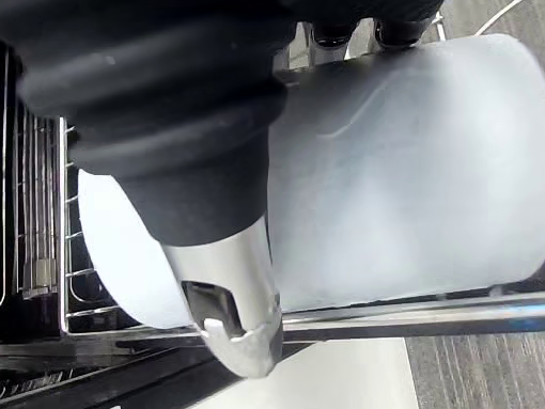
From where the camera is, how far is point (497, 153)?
0.09 meters

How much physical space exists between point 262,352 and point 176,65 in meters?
0.07

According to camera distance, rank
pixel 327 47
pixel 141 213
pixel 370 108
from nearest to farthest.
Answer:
pixel 141 213 → pixel 370 108 → pixel 327 47

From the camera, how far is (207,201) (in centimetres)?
5.9

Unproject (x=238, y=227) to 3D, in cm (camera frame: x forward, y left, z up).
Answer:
(6.4, 0.7, -0.5)

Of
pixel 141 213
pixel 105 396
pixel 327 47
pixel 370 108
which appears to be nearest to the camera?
pixel 141 213

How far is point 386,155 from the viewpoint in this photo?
3.46 inches

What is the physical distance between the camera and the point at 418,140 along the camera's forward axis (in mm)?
87

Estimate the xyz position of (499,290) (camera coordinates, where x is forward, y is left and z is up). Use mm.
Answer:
(104, -75, -29)

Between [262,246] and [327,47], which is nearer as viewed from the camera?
[262,246]

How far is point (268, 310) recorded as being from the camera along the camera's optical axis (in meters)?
0.08

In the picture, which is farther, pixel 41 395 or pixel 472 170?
pixel 41 395

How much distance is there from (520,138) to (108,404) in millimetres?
222

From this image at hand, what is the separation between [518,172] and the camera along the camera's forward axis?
0.280 ft

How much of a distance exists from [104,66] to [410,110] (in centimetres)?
7.2

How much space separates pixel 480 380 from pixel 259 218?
27.80 inches

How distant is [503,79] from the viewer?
8.3cm

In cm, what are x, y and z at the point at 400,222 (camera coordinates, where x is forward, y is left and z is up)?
(9.0, -3.6, -0.5)

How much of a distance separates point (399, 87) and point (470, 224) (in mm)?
43

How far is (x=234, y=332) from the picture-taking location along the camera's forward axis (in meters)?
0.07

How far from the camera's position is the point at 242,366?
8.3 centimetres

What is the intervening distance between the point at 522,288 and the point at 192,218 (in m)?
0.11

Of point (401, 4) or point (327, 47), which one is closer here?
point (401, 4)
